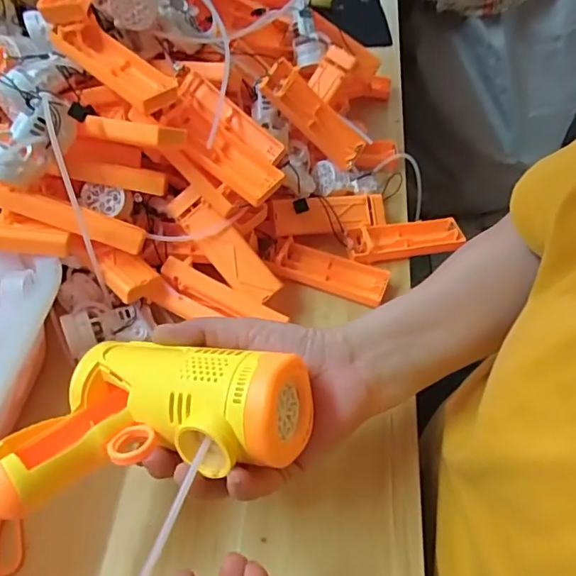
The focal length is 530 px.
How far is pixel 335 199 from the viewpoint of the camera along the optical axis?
1.585 feet

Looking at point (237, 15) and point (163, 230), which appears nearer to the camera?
point (163, 230)

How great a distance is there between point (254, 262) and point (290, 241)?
6.7 cm

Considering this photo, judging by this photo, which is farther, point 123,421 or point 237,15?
point 237,15

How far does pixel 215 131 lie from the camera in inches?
16.01

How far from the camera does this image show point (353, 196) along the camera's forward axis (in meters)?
0.488

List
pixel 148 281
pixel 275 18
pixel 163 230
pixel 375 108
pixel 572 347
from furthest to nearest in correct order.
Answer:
pixel 375 108 → pixel 275 18 → pixel 163 230 → pixel 148 281 → pixel 572 347

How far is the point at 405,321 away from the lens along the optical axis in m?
0.331

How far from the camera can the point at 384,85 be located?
65.6 cm

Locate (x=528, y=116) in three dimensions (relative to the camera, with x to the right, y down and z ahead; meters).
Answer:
(0.583, -0.414, 1.273)

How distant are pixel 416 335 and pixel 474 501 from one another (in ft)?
0.321

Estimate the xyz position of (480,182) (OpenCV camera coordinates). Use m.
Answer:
(0.488, -0.267, 1.333)

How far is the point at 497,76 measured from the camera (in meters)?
1.179

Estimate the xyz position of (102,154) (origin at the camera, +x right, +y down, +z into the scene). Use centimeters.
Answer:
(-14.3, -10.3, 40.7)

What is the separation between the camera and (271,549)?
12.95 inches

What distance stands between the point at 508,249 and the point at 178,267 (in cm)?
24.6

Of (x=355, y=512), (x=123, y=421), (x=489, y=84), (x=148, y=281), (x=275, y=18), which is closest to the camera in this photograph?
(x=123, y=421)

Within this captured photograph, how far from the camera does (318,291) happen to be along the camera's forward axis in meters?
0.458

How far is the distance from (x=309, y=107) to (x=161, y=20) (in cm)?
14.0

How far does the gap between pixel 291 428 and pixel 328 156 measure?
289 millimetres

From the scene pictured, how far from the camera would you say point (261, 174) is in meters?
0.401

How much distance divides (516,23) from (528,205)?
0.988 metres

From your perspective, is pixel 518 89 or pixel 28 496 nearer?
pixel 28 496
